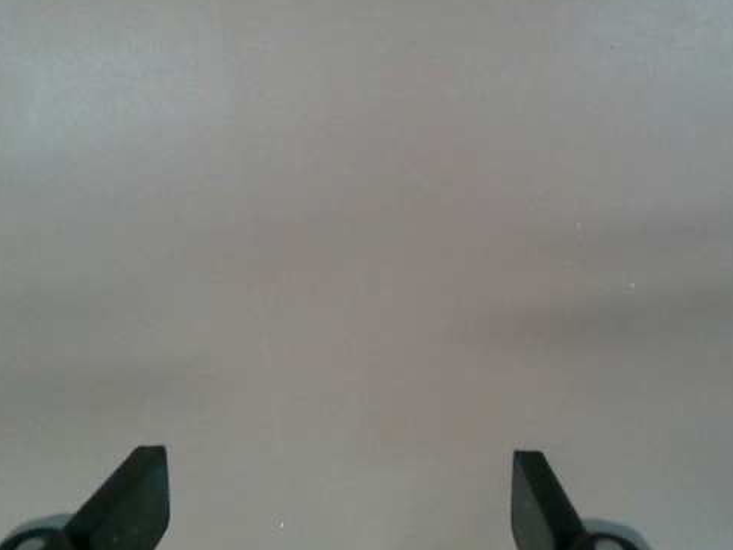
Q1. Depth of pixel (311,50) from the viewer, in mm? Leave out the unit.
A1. 505

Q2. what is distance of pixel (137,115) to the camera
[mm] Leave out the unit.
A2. 524

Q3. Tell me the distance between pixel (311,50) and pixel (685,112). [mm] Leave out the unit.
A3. 337

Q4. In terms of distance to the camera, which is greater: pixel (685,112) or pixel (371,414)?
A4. pixel (371,414)

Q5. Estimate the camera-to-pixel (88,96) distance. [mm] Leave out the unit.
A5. 521

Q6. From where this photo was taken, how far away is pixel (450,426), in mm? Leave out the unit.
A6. 587

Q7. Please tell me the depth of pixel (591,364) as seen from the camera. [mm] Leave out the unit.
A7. 567

